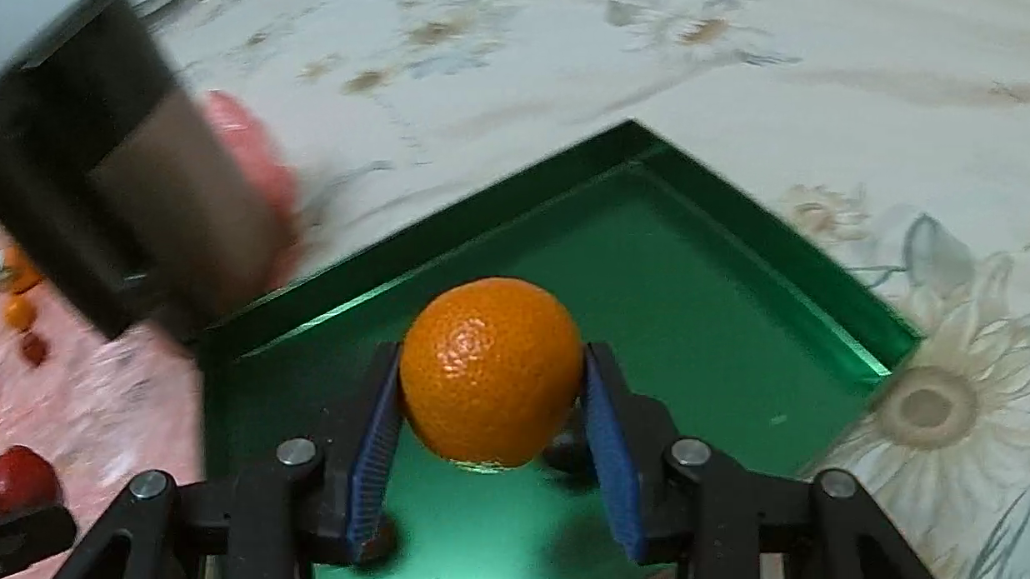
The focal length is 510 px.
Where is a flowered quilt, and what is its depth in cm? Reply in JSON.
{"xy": [851, 73], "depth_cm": 30.0}
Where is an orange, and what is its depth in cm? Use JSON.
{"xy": [490, 359], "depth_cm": 9.8}
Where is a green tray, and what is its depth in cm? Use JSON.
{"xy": [722, 314], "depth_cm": 22.5}
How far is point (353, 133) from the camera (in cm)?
42.4
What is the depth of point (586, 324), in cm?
24.3
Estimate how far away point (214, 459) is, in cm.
20.6
